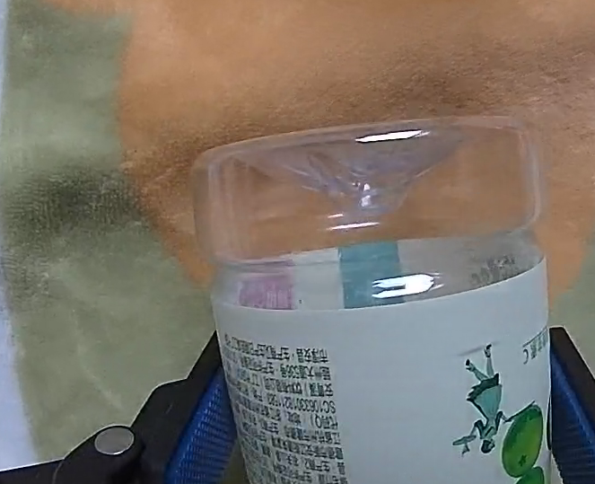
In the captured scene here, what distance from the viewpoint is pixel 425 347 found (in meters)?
0.075

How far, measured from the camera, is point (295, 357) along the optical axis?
8.0 cm

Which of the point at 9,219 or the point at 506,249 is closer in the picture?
the point at 506,249

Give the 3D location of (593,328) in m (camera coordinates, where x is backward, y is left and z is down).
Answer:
(-0.139, -0.082, 0.026)

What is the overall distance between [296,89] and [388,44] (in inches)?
1.01

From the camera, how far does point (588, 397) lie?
0.275ft

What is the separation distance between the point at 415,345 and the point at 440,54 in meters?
0.085

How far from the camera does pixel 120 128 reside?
12.1 centimetres

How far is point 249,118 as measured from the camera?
0.411 feet

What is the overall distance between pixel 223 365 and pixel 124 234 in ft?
0.146

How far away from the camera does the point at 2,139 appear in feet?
0.384

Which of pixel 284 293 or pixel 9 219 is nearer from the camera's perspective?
pixel 284 293

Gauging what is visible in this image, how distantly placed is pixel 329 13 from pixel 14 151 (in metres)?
0.083

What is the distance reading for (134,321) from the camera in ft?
0.415

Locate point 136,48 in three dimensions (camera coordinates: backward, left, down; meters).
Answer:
(-0.120, 0.039, -0.044)

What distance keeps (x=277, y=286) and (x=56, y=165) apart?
0.070 meters

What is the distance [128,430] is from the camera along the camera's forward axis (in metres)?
0.085

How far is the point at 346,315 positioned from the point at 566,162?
0.307ft

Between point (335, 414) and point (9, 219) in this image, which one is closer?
point (335, 414)

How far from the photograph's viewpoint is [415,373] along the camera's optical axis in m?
0.075

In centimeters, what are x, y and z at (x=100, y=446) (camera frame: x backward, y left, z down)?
(-8.0, 3.2, 3.2)
